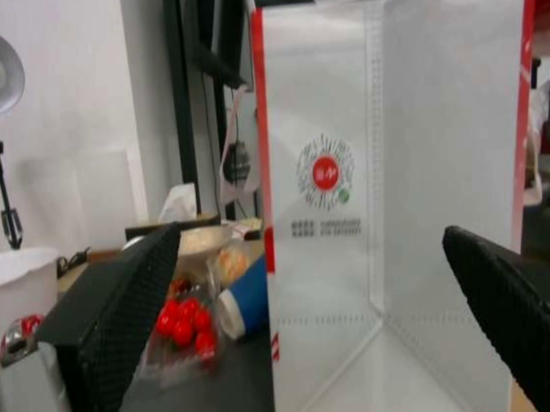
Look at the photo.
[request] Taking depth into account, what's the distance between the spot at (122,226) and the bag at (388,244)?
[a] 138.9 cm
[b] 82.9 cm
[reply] b
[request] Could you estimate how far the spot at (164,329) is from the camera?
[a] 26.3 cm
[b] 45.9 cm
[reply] b
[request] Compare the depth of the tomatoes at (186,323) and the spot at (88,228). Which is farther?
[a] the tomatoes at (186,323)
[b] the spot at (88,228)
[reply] b
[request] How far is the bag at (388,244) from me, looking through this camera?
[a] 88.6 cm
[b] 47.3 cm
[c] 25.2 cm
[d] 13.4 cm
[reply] c
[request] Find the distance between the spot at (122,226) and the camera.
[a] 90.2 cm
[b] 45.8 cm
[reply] a
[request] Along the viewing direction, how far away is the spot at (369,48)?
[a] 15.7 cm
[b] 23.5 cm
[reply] b
